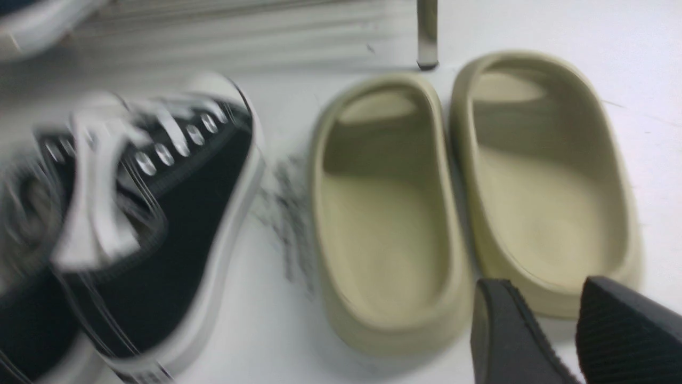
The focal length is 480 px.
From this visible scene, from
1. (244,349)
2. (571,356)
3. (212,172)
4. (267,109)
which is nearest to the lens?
(571,356)

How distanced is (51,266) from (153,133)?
0.114 metres

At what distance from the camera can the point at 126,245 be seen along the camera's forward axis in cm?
29.4

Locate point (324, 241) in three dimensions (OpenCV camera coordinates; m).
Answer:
(-0.016, 0.024, 0.289)

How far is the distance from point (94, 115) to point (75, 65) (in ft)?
1.306

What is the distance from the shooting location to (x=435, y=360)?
0.261 metres

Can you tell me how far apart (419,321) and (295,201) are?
16.6 centimetres

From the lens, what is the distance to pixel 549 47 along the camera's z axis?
50.7 cm

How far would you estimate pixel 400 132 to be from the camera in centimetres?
37.7

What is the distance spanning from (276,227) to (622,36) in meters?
0.408

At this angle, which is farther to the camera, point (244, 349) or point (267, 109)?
point (267, 109)

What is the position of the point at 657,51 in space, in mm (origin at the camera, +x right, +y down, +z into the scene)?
(296, -144, 468)

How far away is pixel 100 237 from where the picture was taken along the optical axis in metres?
0.285

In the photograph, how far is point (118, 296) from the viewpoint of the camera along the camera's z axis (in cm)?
24.8

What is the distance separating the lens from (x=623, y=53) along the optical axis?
1.555 feet

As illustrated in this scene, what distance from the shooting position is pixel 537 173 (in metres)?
0.326

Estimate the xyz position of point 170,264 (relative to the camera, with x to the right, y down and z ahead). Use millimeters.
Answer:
(-104, 37, 281)

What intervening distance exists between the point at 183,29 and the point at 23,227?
0.449m

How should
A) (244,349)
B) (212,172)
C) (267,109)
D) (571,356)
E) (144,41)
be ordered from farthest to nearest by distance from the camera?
(144,41) > (267,109) > (212,172) > (244,349) > (571,356)

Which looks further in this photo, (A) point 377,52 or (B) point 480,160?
(A) point 377,52

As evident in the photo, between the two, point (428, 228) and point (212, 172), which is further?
point (212, 172)

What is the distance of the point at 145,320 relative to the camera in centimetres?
26.1

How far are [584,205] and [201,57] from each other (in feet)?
1.598
